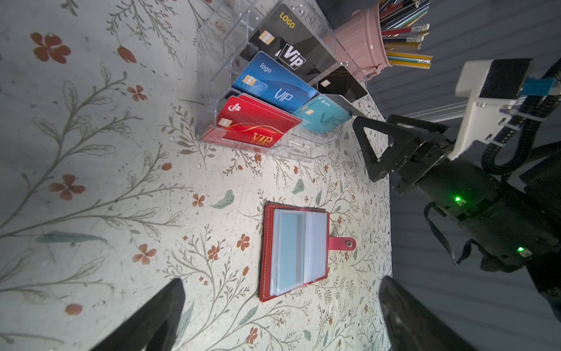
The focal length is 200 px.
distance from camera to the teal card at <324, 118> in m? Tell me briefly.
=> Somewhere near 0.267 m.
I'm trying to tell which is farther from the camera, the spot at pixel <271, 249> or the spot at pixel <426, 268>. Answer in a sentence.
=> The spot at pixel <426, 268> is the more distant one.
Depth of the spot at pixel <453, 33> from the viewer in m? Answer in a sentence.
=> I'd estimate 0.465 m.
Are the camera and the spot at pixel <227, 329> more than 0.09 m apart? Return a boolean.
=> True
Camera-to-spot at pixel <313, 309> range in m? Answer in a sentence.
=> It's roughly 0.308 m from the lens.
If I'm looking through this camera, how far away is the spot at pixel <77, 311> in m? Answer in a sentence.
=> It's 0.120 m away.
